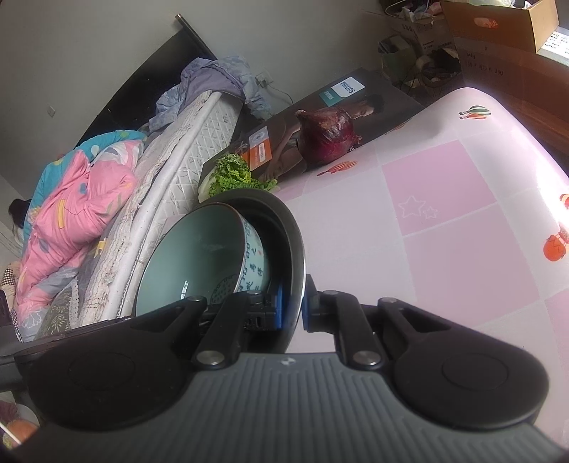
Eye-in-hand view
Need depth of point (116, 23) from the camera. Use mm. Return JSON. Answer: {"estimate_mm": 1110}
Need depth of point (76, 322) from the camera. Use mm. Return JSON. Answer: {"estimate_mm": 391}
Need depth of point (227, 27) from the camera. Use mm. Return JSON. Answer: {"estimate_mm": 1247}
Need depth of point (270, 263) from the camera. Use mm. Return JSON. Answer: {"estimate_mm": 143}
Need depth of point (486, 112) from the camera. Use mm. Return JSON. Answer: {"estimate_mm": 254}
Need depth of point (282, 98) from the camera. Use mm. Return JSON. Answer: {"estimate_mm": 1593}
